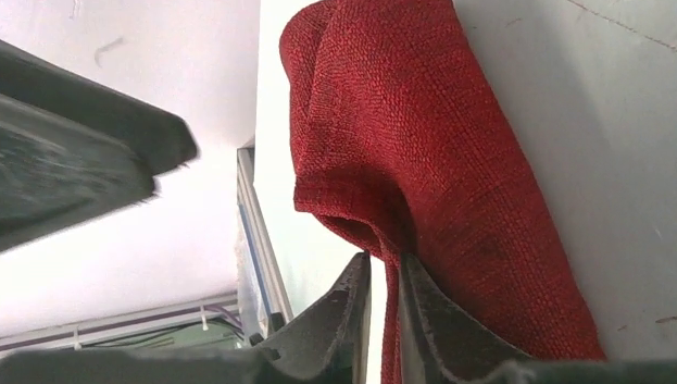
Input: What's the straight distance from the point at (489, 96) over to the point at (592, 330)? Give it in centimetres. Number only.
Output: 5.8
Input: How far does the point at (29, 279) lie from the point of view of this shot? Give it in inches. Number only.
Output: 23.3
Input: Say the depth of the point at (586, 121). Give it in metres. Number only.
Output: 0.090
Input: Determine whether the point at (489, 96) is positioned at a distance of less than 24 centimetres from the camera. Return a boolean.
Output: true
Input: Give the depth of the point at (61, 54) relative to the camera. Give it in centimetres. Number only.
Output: 43.1
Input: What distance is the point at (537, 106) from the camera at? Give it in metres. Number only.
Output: 0.103
